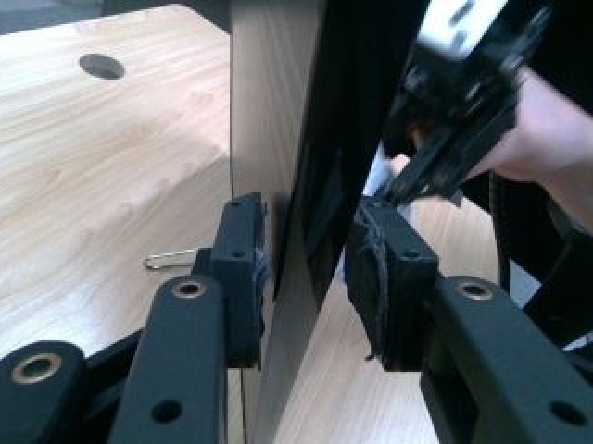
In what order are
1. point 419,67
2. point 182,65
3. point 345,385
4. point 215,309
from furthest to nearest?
1. point 182,65
2. point 345,385
3. point 419,67
4. point 215,309

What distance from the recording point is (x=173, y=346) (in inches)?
2.31

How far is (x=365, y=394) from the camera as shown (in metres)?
0.318

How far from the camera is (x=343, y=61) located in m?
0.063

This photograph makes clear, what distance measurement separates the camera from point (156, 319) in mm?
64

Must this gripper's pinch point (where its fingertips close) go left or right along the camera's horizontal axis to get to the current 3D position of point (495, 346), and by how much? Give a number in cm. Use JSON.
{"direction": "right", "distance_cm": 2.9}

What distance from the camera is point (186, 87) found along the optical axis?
1.576 feet

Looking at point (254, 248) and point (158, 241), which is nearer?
point (254, 248)

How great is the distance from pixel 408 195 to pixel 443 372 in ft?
0.564

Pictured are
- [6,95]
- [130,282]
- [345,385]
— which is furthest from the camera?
[6,95]

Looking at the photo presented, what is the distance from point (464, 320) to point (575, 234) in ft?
1.440

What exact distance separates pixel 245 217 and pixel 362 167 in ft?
0.114

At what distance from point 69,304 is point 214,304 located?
23.9 centimetres

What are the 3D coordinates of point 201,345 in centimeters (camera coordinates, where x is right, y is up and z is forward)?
(-1.4, -1.9, 5.9)

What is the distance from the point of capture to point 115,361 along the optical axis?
68 millimetres

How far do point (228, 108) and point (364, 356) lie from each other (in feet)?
1.063

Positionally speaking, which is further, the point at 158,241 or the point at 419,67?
the point at 158,241

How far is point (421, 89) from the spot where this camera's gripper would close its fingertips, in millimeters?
163

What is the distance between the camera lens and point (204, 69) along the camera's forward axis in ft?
1.722

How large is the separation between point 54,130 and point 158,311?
14.08 inches

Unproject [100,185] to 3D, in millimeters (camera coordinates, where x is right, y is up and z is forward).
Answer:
(-167, 31, 331)

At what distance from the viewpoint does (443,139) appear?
0.229 meters

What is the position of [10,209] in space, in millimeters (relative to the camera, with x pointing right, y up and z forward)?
(-213, 9, 281)

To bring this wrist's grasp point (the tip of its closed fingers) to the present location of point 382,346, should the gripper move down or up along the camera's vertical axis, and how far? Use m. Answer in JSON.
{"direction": "down", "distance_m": 0.025}

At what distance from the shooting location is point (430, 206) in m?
0.547

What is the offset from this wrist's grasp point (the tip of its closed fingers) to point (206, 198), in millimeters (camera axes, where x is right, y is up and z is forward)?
(-86, 24, 264)

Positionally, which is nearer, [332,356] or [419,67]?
[419,67]
